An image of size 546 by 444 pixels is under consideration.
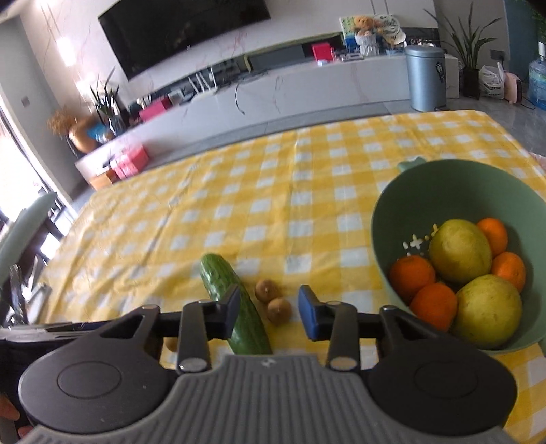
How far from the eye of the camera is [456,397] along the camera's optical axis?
3.7 centimetres

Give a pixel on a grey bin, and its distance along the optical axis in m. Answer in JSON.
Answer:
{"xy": [427, 79], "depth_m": 1.037}

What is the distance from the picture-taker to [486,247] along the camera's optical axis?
15.9 centimetres

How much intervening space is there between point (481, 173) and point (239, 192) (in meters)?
0.351

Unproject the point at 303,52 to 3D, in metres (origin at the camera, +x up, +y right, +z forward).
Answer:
(1.258, 0.247, 1.490)

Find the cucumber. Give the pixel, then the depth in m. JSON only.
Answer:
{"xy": [218, 277], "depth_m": 0.260}

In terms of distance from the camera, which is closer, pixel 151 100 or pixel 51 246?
pixel 51 246

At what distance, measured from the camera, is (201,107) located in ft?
5.228

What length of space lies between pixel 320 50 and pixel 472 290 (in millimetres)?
1738

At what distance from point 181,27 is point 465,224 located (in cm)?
195.0

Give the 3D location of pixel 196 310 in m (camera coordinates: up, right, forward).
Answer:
(-0.029, -0.026, 0.087)

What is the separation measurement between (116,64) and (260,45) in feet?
4.010

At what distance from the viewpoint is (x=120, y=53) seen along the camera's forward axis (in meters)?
1.394

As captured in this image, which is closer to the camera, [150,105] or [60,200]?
[150,105]

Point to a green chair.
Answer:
(24, 222)

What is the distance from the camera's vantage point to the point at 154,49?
1406 mm

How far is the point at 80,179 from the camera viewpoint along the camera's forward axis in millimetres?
2297

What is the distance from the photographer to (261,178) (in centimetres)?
42.6

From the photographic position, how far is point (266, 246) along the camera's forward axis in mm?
317

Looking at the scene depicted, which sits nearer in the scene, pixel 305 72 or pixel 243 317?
pixel 243 317

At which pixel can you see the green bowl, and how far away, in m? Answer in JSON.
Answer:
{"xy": [386, 212], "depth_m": 0.207}
